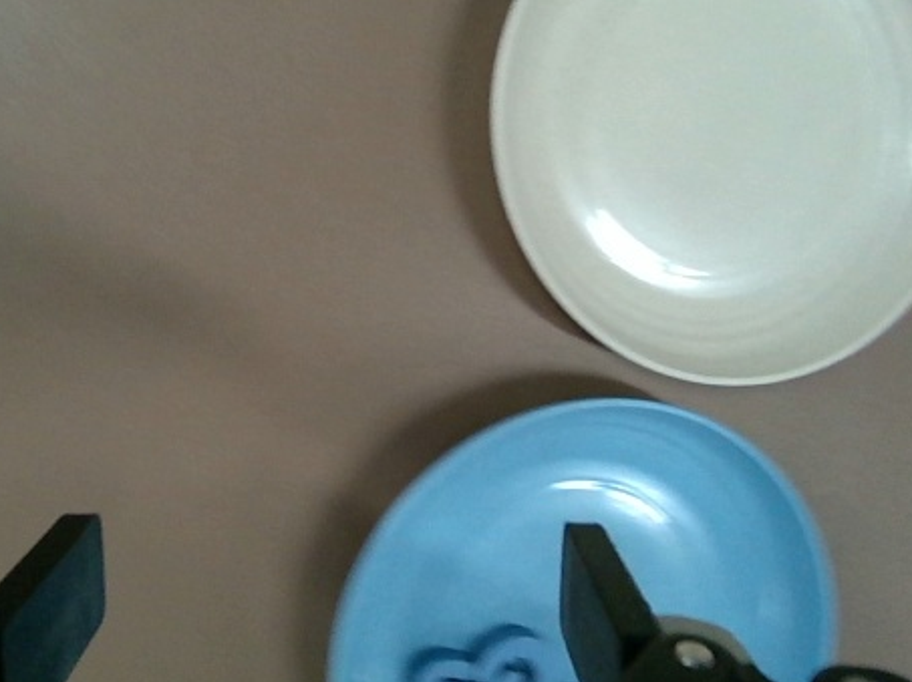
[request] How far does the arm still need to advance before the fingertips are even with the cream plate located at (737, 111) in centimeters? Format: JSON
[reply] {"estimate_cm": 15.9}
